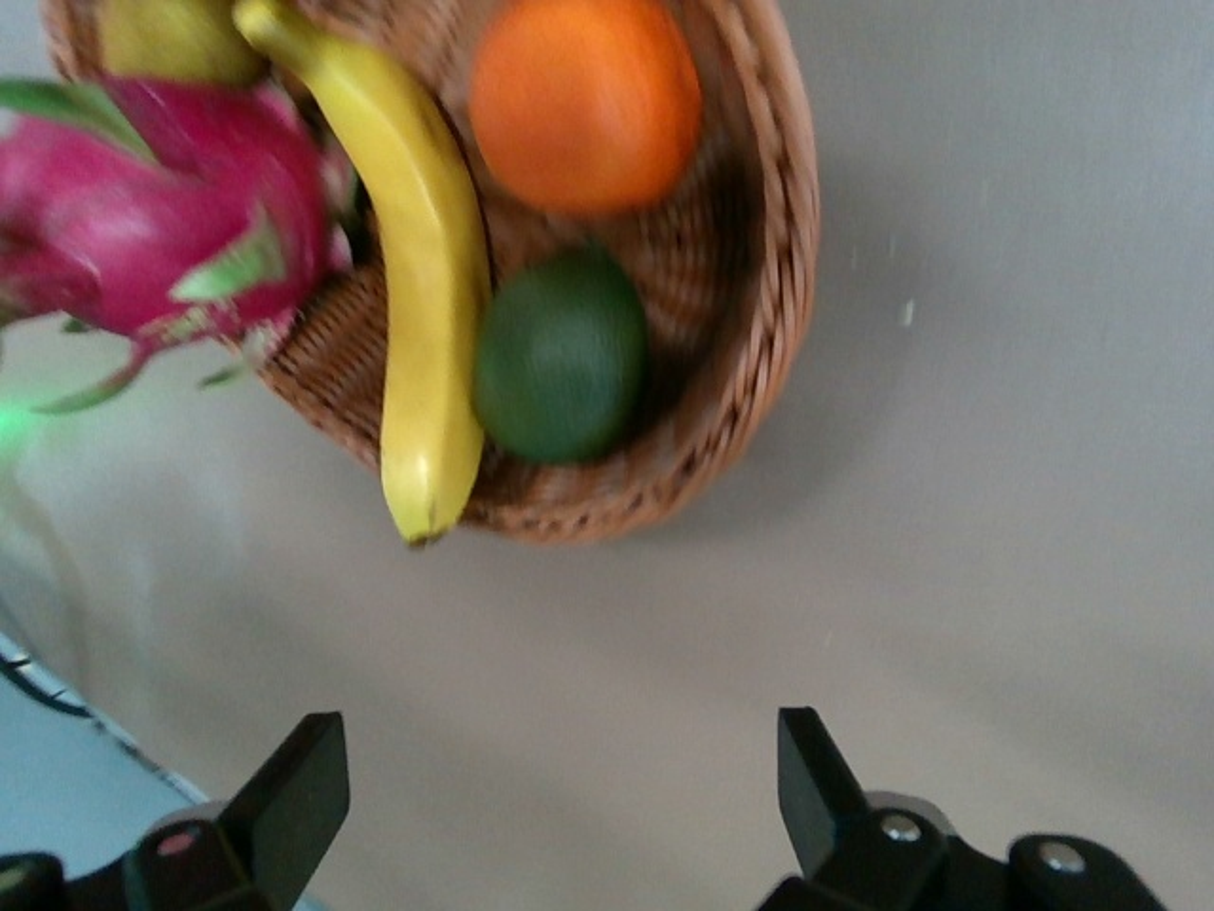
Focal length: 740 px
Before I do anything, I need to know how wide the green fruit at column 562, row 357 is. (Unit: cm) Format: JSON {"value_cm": 6.2}
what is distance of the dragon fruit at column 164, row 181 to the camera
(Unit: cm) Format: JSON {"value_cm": 24.4}
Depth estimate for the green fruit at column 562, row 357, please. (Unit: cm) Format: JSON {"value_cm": 25.4}
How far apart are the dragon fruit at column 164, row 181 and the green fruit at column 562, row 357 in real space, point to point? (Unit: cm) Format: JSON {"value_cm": 14.6}
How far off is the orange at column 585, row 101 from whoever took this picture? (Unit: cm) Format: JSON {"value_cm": 20.8}
